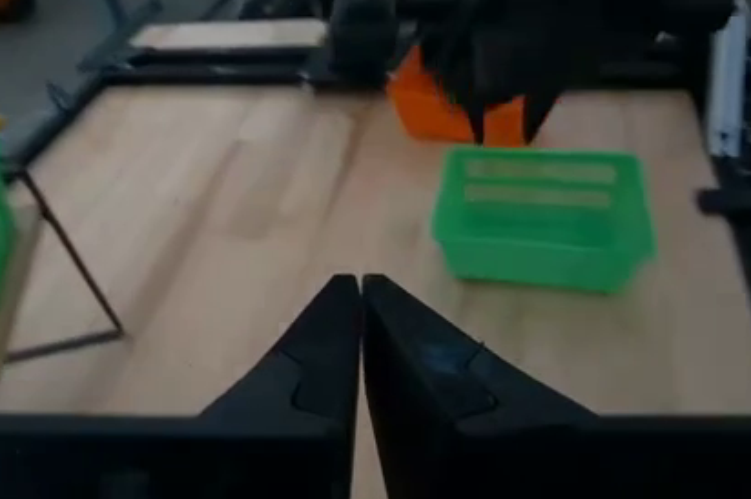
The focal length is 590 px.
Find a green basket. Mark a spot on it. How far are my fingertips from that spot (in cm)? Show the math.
Where the fingertips would meet: pixel (366, 307), depth ≈ 11.0 cm
Green basket: pixel (540, 213), depth ≈ 52.1 cm
Forward = object depth − fingertip depth = 52.1 − 11.0 = 41.1 cm
Right of the fingertips ≈ 19.2 cm
Down from the fingertips ≈ -1.1 cm
Total distance = √(forward² + right² + down²) = √(41.1² + 19.2² + (-1.1)²) = 45.4 cm
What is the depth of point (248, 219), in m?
0.583
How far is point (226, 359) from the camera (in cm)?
46.4
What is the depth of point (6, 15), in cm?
359.1
